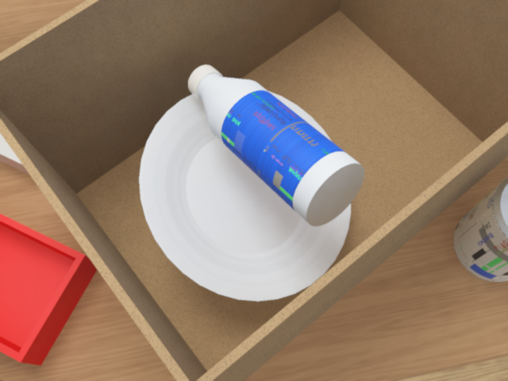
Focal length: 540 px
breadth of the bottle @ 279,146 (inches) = 2.2
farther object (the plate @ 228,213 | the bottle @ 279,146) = plate
